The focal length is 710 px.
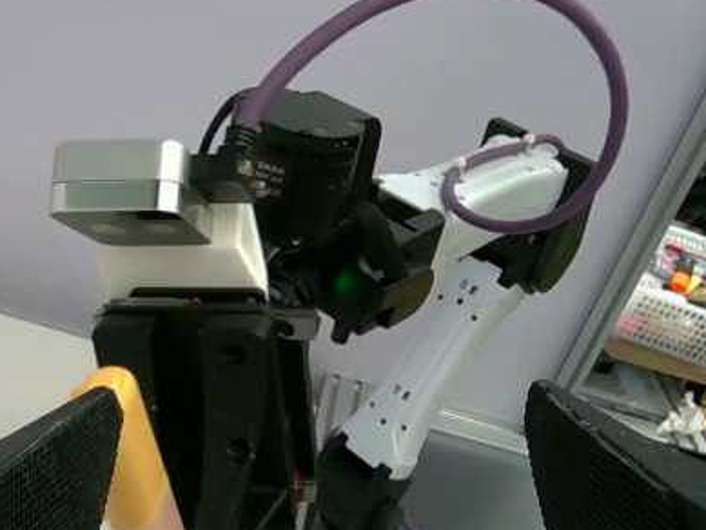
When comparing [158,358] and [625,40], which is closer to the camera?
[158,358]

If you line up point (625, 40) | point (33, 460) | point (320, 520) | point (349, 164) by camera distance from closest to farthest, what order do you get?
1. point (33, 460)
2. point (349, 164)
3. point (320, 520)
4. point (625, 40)

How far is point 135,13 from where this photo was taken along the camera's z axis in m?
0.763

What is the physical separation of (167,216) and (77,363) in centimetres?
68.9

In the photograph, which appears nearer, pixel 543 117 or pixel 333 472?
pixel 333 472

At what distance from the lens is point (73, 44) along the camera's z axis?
78.2cm

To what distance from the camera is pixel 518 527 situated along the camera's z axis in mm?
802

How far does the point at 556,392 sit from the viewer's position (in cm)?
13.4

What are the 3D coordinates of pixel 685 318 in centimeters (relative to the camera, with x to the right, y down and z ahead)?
(47.9, 7.8, 104.0)

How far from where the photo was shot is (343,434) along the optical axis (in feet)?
2.008

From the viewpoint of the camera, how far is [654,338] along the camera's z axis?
1.079 meters

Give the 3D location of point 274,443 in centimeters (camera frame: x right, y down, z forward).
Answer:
(-2.8, 6.4, 25.1)

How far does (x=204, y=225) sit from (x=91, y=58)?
649 mm

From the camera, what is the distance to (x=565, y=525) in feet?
0.400

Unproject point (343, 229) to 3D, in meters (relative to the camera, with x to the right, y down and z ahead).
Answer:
(-0.005, -0.016, 0.339)

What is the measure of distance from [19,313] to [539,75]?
717 millimetres

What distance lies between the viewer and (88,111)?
813mm

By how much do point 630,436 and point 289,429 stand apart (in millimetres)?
167

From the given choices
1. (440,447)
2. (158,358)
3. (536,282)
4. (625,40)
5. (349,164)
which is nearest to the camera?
(158,358)

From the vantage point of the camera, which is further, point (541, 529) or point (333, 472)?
point (541, 529)

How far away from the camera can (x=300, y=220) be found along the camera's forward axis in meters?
0.299

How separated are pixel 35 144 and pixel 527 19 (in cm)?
56.9

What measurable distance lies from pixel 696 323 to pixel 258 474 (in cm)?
95.0
